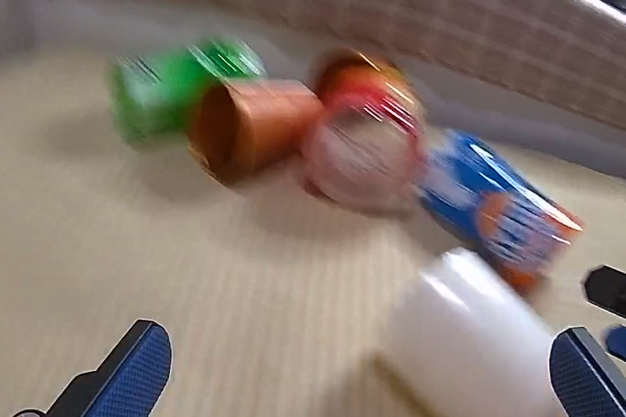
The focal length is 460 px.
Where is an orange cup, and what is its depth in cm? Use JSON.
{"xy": [248, 125], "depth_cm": 29.7}
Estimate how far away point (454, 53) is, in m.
0.459
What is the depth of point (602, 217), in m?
0.454
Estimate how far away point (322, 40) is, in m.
0.448
